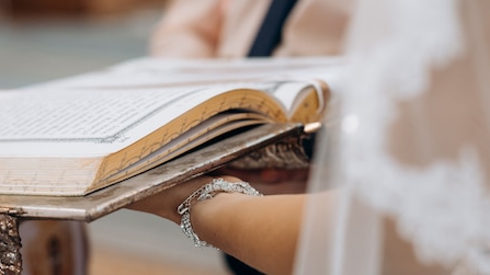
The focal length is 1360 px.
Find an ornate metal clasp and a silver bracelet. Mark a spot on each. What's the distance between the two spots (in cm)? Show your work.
Ornate metal clasp: pixel (6, 242), depth ≈ 102.2 cm
Silver bracelet: pixel (208, 195), depth ≈ 107.5 cm
Offset across the image ≈ 15.9 cm
Depth offset = 107.5 - 102.2 = 5.3 cm
Distance = √(offset across the image² + depth offset²) = √(15.9² + 5.3²) = 16.8 cm
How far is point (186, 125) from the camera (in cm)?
107.0
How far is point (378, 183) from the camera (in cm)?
101.1
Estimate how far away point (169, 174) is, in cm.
103.0
